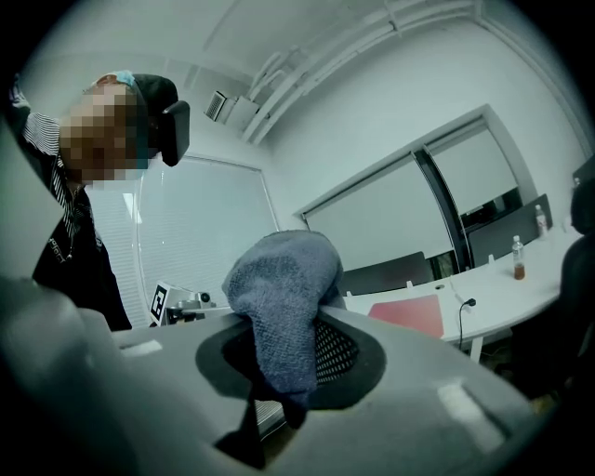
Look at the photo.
Q: From where this photo was taken, how far away is the spot at (381, 142) (m)?
A: 1.021 meters.
Q: Given 0.027 meters, is the spot at (368, 329) nearer the camera than that?
A: No.
Q: distance from camera to the spot at (330, 328) (m)?
A: 0.075 meters.
